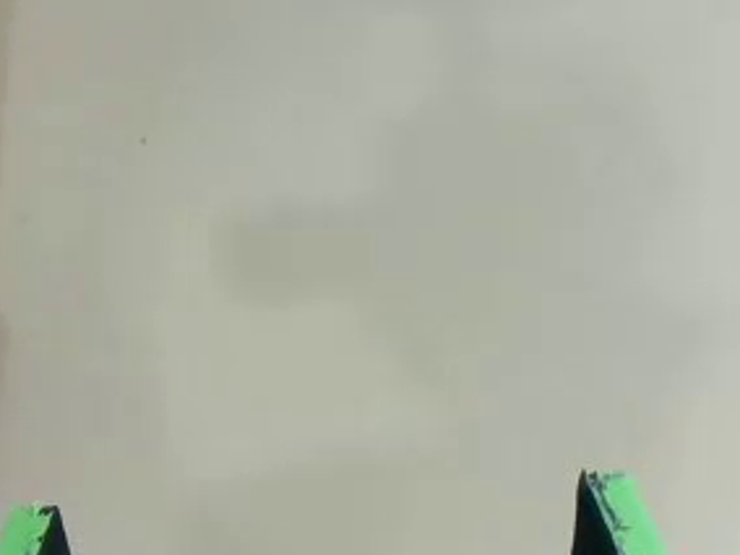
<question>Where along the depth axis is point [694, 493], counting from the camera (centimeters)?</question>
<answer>46.1 cm</answer>
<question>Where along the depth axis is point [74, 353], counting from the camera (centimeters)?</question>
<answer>39.3 cm</answer>
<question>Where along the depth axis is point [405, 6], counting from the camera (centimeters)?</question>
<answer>38.4 cm</answer>
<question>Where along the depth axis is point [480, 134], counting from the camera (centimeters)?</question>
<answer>40.1 cm</answer>
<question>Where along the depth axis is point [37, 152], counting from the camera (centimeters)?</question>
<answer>37.2 cm</answer>
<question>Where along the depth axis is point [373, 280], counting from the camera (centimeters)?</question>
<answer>40.8 cm</answer>
